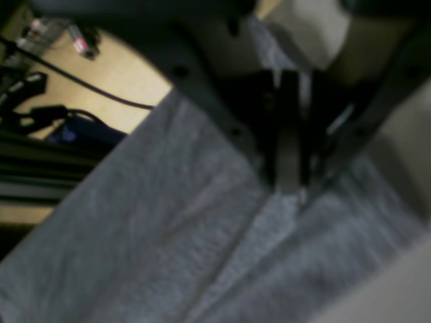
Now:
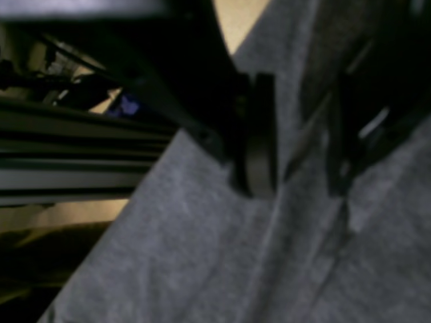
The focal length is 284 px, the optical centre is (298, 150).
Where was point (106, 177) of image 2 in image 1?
[38, 190]
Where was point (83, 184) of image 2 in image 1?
[19, 193]
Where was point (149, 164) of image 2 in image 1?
[75, 183]
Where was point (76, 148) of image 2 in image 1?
[20, 167]
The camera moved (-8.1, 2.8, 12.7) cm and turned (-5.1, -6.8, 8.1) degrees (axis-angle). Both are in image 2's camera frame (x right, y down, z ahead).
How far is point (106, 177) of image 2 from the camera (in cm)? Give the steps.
Match in image 1: (38, 190)
Lens distortion: too large to triangulate
Estimated depth ≈ 27.7 cm
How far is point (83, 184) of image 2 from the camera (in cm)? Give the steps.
Match in image 1: (19, 193)
Lens distortion: too large to triangulate
Estimated depth ≈ 26.5 cm
